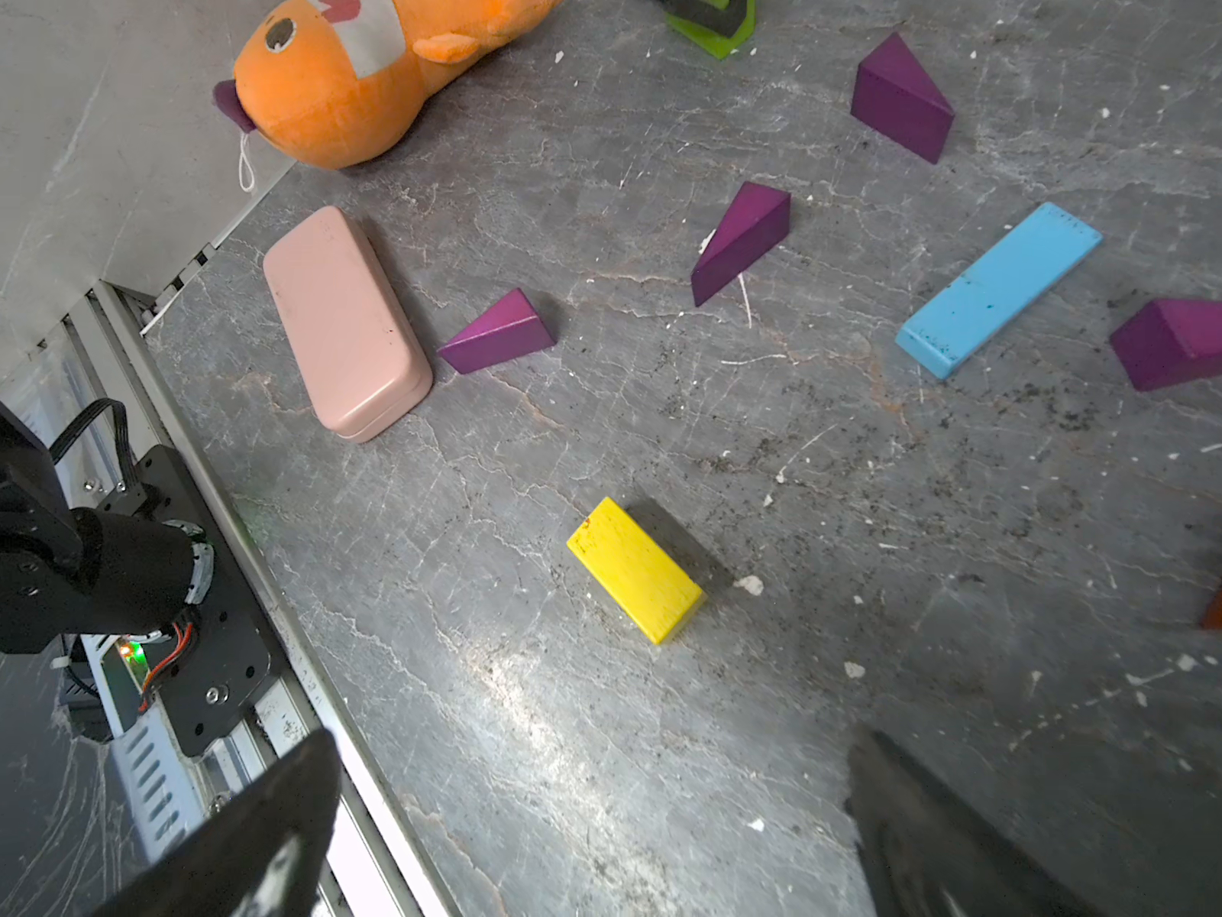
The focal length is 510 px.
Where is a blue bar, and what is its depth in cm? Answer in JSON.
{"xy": [1051, 240], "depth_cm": 23.4}
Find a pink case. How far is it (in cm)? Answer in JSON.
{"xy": [353, 341], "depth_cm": 31.3}
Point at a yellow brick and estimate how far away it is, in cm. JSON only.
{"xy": [618, 552], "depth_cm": 23.0}
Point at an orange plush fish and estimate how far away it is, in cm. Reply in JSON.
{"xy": [343, 65], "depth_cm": 32.9}
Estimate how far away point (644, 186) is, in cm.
32.5
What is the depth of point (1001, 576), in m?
0.214
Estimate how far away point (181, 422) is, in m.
0.380
